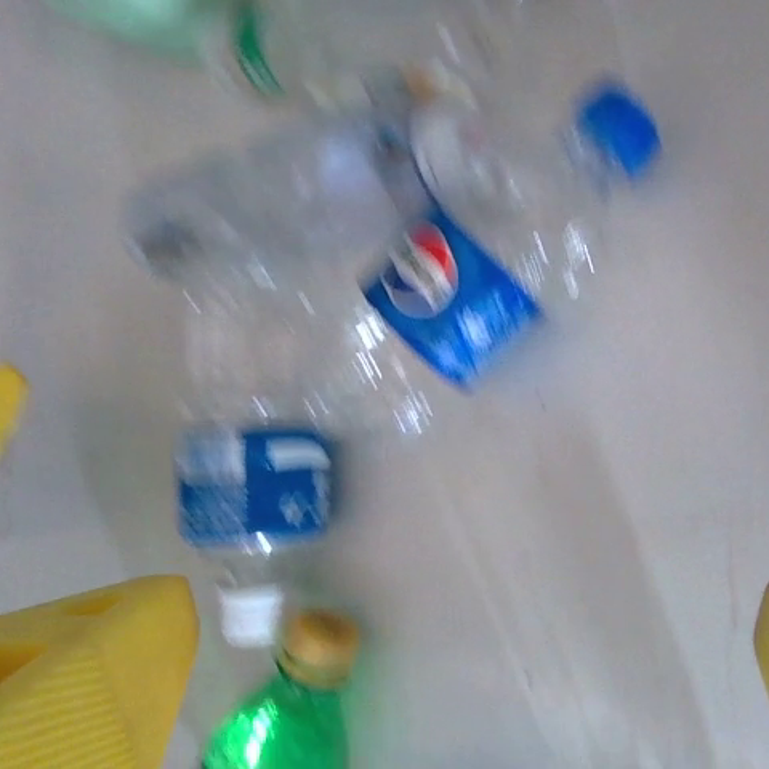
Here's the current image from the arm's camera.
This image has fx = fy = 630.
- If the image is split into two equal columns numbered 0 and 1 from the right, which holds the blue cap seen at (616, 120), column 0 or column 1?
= column 0
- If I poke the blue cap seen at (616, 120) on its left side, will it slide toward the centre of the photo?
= no
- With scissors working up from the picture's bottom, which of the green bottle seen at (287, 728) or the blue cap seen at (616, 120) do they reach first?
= the green bottle
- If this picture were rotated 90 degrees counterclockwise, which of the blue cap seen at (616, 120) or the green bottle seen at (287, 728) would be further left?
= the blue cap
